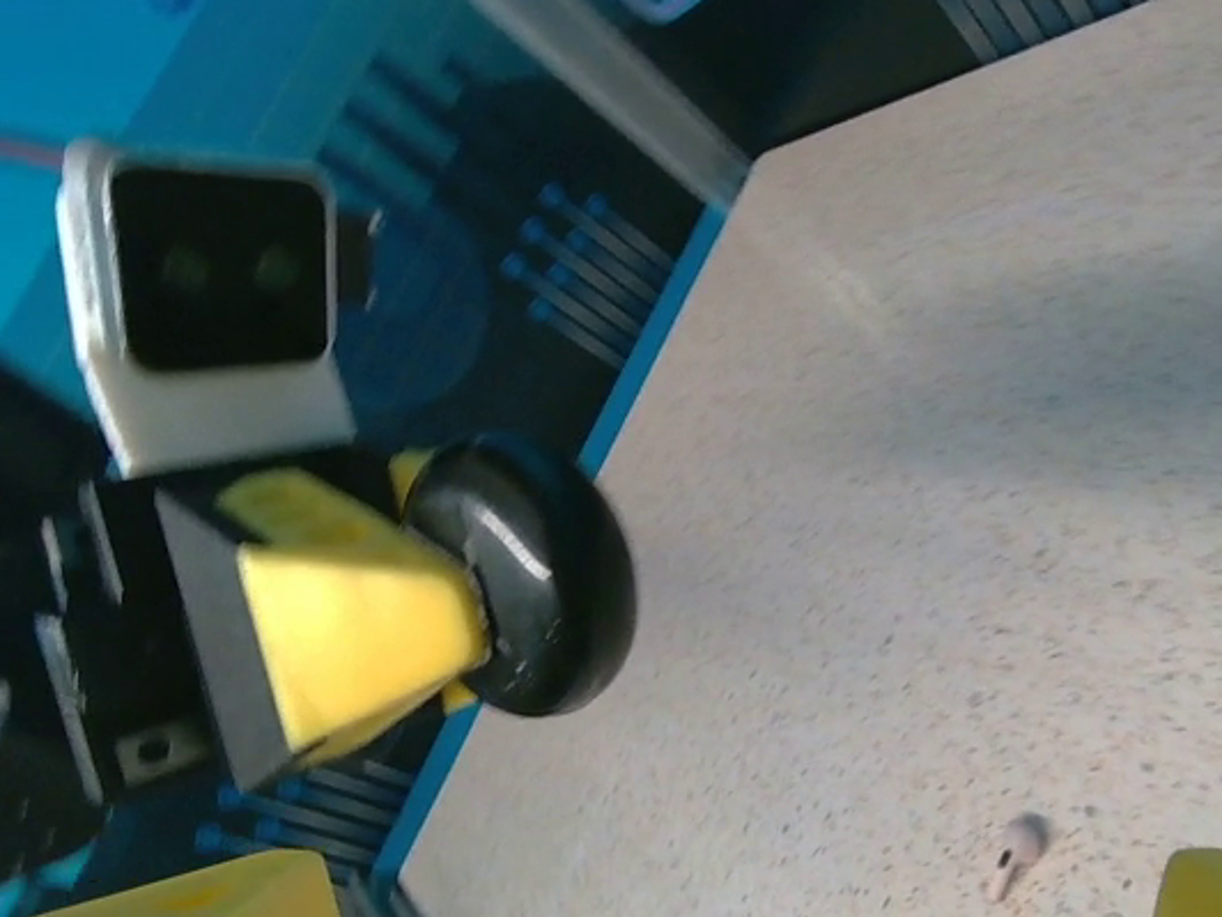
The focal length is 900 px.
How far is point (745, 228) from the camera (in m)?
0.78
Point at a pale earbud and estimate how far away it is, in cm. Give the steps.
Pixel: (1025, 840)
Opposite edges: (1009, 887), (1033, 813)
Apparent size = √((1033 - 1009)² + (887 - 813)²) = 78 px
Real size ≈ 3.0 cm
Distance from the camera = focal length · real size / apparent size = 900 · 3.0 / 78 = 34.6 cm
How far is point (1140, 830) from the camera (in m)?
0.32
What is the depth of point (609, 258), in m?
0.84
